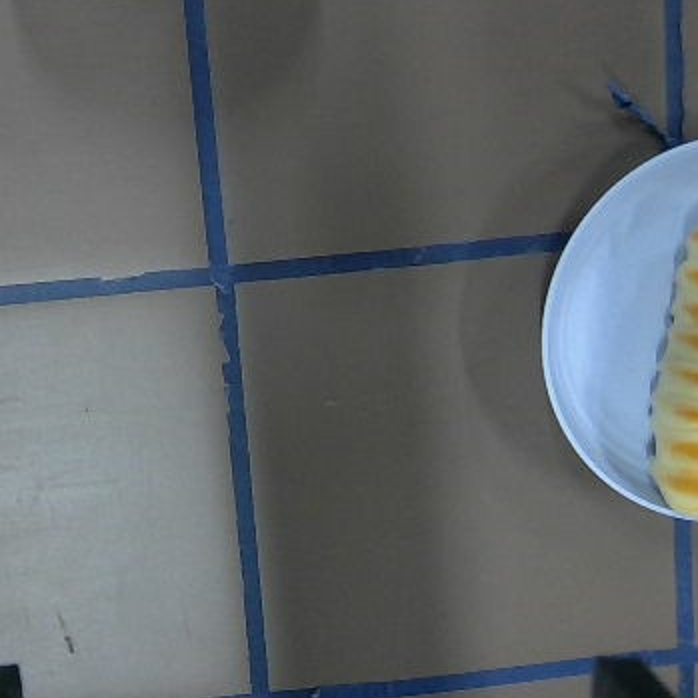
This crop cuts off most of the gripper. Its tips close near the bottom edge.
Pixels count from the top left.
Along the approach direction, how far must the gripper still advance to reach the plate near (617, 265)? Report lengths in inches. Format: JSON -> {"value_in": 13.4}
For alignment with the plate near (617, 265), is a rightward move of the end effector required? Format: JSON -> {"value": true}
